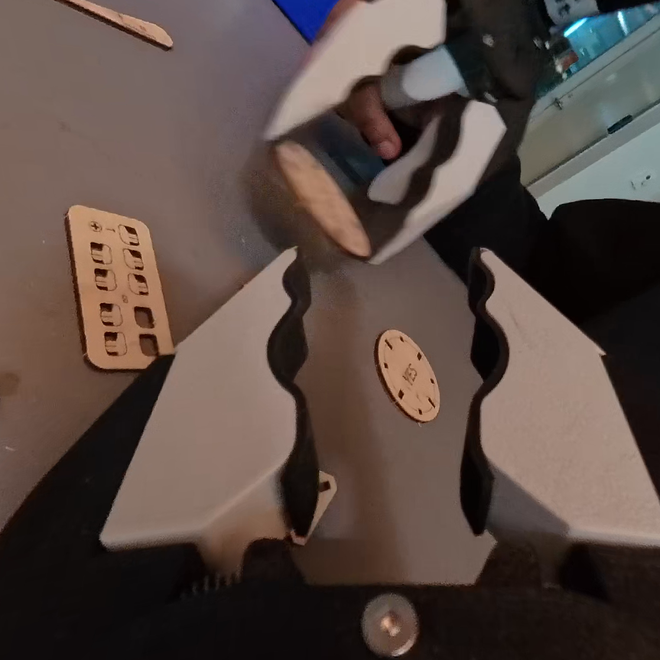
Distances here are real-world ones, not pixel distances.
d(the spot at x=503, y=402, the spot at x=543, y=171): 375.1 cm
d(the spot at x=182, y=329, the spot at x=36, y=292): 4.1 cm
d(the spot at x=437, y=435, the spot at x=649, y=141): 316.9 cm
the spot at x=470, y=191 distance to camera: 20.5 cm
